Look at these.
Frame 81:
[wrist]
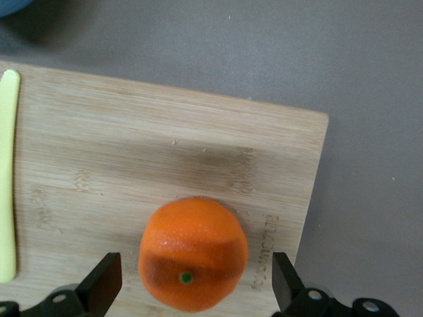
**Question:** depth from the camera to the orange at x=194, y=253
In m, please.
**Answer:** 0.151m

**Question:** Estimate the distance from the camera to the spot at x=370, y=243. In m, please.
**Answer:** 0.219m

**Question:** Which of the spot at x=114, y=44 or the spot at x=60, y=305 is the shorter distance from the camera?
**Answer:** the spot at x=60, y=305

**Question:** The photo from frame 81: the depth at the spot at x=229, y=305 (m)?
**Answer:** 0.216m

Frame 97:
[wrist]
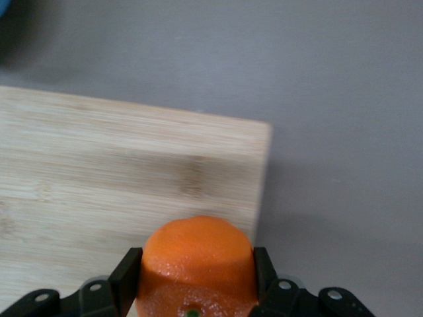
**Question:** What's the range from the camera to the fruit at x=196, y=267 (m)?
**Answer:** 0.133m

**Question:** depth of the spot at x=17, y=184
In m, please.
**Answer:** 0.209m

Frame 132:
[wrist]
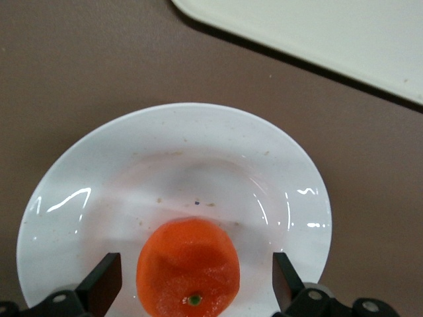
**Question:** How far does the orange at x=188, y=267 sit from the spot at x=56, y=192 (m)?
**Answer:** 0.095m

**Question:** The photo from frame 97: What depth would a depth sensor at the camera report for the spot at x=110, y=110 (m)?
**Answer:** 0.202m

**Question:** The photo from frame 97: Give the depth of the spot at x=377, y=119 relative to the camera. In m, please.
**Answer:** 0.220m

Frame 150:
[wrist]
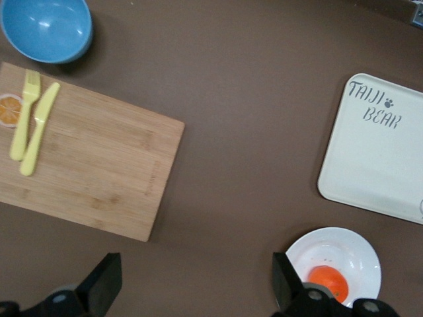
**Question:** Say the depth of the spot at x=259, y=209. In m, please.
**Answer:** 0.516m

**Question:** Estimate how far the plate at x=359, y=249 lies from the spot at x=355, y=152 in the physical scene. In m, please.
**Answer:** 0.202m

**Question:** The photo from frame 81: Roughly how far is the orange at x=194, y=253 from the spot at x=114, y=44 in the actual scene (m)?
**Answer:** 0.164m

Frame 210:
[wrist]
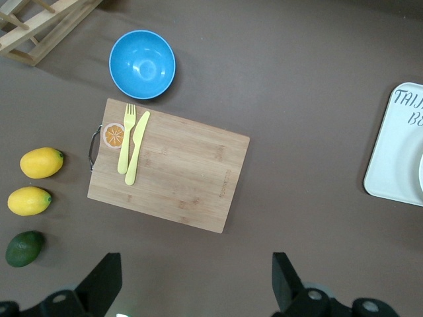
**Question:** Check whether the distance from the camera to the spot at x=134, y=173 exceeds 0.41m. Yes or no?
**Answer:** yes

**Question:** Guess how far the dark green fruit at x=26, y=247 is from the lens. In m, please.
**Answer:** 0.578m

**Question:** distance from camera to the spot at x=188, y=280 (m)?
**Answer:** 0.640m

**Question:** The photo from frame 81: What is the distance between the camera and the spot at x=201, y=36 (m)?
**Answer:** 0.193m

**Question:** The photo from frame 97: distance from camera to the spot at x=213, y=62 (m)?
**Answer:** 0.211m

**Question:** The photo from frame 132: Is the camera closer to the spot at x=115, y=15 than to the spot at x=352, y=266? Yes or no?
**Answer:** yes

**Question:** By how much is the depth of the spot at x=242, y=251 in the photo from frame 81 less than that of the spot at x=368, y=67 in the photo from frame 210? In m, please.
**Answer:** 0.400m

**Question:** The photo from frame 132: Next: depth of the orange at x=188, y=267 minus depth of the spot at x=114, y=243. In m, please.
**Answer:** -0.039m

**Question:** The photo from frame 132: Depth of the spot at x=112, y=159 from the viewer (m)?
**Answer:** 0.166m

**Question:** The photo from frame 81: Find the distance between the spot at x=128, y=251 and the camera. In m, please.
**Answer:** 0.211m

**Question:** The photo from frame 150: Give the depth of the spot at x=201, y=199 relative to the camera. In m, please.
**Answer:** 0.502m

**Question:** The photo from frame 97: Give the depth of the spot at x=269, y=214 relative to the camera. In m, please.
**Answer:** 0.231m

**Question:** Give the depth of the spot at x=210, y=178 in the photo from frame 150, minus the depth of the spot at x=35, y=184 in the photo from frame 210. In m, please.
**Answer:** -0.103m

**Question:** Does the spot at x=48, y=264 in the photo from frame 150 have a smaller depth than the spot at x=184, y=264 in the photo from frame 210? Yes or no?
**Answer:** yes

